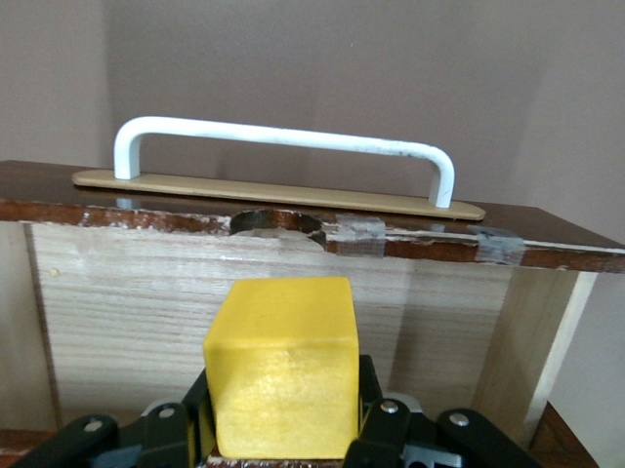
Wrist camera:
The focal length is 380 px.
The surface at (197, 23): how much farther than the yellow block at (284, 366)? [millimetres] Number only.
171

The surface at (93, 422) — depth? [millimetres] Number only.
106

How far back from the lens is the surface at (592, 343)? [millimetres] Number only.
410

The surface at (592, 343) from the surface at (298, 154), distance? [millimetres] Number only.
380

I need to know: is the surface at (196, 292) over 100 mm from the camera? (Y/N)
Y

